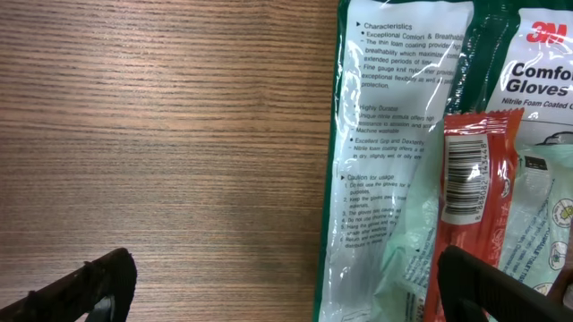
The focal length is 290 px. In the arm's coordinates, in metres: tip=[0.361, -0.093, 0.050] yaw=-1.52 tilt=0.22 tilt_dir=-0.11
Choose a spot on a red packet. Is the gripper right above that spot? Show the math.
Red packet: at (480, 155)
Spot straight below the gripper: (281, 197)
Gap right in the image ≈ 0.068 m
Gap up in the image ≈ 0.034 m
Image right, in the arm's axes = (cos(yaw), sin(yaw)) = (cos(-1.52), sin(-1.52)) = (0.051, -0.999)
Image up, in the arm's axes = (-sin(yaw), cos(yaw)) = (0.999, 0.051)
Move = gap right × image right + gap up × image up = 0.068 × (0.051, -0.999) + 0.034 × (0.999, 0.051) = (0.037, -0.066) m
New position = tip + move = (0.361, -0.093) + (0.037, -0.066) = (0.398, -0.159) m
Length of the move = √(0.037² + (-0.066)²) = 0.076 m
Lined up (within 0.02 m)? 0.076 ≥ 0.02, so no
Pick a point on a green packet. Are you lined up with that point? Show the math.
Green packet: at (532, 260)
Spot straight below the gripper: (281, 197)
Gap right in the image ≈ 0.109 m
Gap up in the image ≈ -0.017 m
Image right, in the arm's axes = (cos(yaw), sin(yaw)) = (cos(-1.52), sin(-1.52)) = (0.051, -0.999)
Image up, in the arm's axes = (-sin(yaw), cos(yaw)) = (0.999, 0.051)
Move = gap right × image right + gap up × image up = 0.109 × (0.051, -0.999) + (-0.017) × (0.999, 0.051) = (-0.011, -0.110) m
New position = tip + move = (0.361, -0.093) + (-0.011, -0.110) = (0.350, -0.203) m
Length of the move = √((-0.011)² + (-0.110)²) = 0.111 m
Lined up (within 0.02 m)? 0.111 ≥ 0.02, so no
